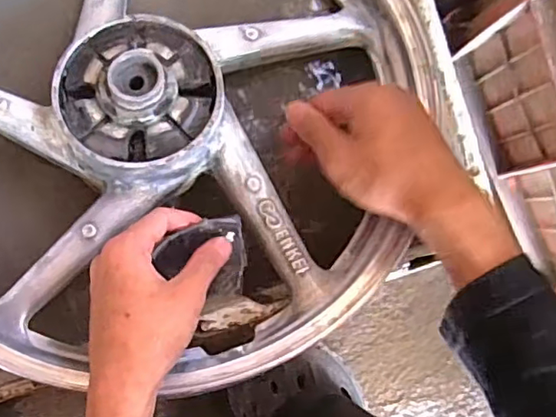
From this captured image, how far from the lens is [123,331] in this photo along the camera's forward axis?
0.320m

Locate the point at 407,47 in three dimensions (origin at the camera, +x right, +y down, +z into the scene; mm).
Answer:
(90, -119, 490)

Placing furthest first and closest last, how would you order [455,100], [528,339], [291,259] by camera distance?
1. [455,100]
2. [291,259]
3. [528,339]

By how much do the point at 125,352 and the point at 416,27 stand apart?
0.337 meters

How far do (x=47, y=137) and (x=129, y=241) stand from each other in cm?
13.2

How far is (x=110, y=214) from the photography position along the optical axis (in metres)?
0.408

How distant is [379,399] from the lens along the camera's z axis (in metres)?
0.578

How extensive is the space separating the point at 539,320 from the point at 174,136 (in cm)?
25.6

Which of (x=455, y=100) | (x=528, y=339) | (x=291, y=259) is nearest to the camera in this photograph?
(x=528, y=339)

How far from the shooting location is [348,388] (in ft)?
1.729

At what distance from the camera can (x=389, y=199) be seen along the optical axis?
396mm

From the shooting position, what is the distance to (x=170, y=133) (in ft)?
1.367

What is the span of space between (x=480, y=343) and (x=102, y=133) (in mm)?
287

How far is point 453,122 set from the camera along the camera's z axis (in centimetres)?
49.7

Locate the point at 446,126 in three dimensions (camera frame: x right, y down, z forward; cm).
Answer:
(12.2, -6.0, 49.8)

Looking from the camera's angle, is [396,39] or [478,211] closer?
[478,211]

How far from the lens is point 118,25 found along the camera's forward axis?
440 mm

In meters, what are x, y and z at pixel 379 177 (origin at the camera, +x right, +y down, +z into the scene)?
(0.059, -0.017, 0.397)

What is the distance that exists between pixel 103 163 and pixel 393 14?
256 millimetres

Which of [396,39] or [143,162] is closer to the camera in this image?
[143,162]

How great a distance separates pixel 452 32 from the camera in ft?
1.940

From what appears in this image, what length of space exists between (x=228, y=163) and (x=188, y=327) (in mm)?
146

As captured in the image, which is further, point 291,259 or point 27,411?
point 27,411
